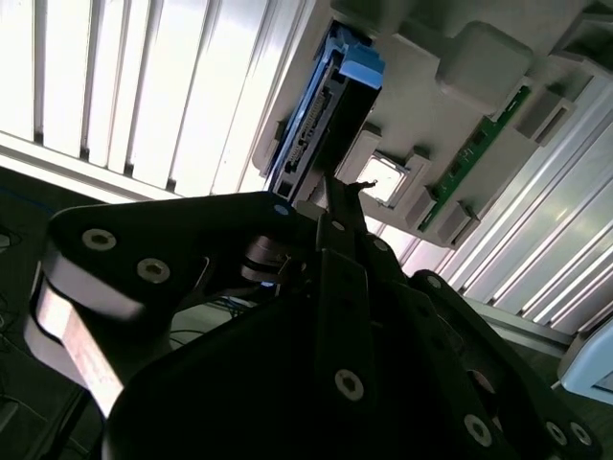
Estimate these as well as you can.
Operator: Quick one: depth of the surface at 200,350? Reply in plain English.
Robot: Along the camera's viewing axis, the surface at 200,350 is 2.7 inches out.
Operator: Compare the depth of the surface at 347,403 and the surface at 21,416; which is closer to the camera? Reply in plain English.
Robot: From the camera's viewpoint, the closer of the surface at 347,403 and the surface at 21,416 is the surface at 347,403.
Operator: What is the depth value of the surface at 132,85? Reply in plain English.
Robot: The surface at 132,85 sits 11.9 inches from the camera.
